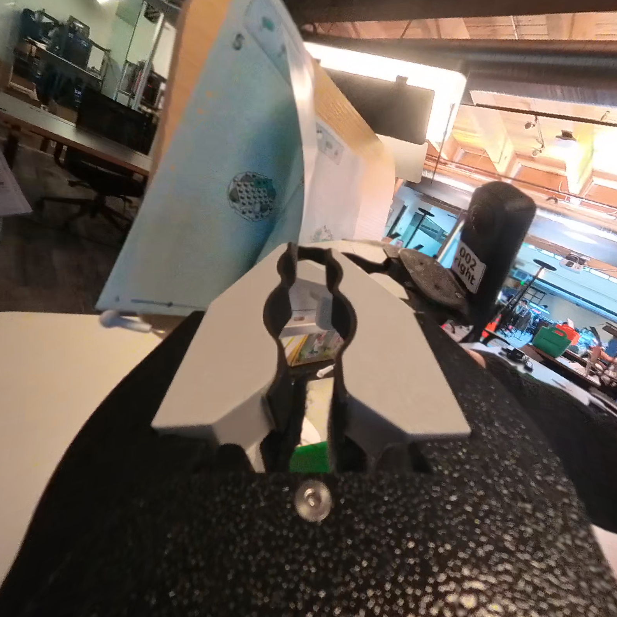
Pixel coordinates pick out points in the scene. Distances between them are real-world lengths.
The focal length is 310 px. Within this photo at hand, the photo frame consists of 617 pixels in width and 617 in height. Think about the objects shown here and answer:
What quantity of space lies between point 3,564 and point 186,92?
0.988 feet

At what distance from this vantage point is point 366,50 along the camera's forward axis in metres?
0.37

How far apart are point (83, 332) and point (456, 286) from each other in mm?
432

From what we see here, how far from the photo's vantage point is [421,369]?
3.08 inches

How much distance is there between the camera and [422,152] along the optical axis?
1.495 ft

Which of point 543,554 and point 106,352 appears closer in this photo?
point 543,554

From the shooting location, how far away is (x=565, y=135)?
141.71 inches

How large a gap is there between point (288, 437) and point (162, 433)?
0.30 m

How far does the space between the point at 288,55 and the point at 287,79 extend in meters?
0.01

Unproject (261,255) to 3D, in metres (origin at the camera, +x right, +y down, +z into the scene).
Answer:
(-0.032, -0.037, 0.207)

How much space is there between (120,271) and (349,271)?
0.12 metres

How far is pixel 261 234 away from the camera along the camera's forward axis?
0.20 metres

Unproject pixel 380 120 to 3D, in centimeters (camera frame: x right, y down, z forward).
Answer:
(9.2, -24.2, 37.9)

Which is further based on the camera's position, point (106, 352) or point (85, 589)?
point (106, 352)

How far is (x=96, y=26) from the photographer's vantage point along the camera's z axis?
164.96 inches

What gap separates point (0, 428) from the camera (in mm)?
267

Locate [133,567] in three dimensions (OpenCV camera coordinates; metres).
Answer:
(-0.024, 0.035, 0.046)

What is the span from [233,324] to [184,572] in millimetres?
55

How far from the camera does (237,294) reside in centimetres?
10.2

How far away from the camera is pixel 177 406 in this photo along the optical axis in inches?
2.75
